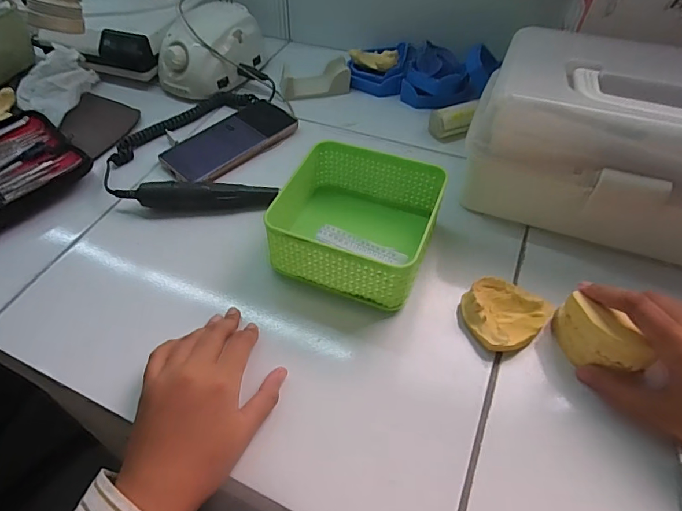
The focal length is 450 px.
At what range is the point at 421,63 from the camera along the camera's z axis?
0.56m

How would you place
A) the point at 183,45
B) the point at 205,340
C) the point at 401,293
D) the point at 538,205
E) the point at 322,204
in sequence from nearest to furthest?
the point at 205,340
the point at 401,293
the point at 538,205
the point at 322,204
the point at 183,45

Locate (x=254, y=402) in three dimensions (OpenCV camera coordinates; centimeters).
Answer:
(-6.2, 10.5, 31.4)

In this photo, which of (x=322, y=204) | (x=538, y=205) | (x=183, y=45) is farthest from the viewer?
(x=183, y=45)

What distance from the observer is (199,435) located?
27.7cm

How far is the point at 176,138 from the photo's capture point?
1.723 ft

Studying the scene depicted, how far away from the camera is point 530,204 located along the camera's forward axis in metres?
0.42

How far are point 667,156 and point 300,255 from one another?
0.30 meters

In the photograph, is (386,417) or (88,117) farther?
(88,117)

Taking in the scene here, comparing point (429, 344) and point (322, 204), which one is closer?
point (429, 344)

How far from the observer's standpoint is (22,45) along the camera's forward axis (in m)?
0.64

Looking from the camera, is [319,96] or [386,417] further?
[319,96]

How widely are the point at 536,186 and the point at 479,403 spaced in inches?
7.66

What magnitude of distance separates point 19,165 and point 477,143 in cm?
49.3

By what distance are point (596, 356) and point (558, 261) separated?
12.9 centimetres

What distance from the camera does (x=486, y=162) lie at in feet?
1.38

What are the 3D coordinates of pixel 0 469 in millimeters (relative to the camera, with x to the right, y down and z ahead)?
(-563, 354, 690)

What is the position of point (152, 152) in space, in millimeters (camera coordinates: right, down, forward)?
(-225, -122, 514)

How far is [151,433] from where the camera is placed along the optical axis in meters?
0.28

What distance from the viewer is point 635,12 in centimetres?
42.2

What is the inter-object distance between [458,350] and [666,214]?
0.19m

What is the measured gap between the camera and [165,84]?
1.934ft

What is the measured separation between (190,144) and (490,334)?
1.278ft
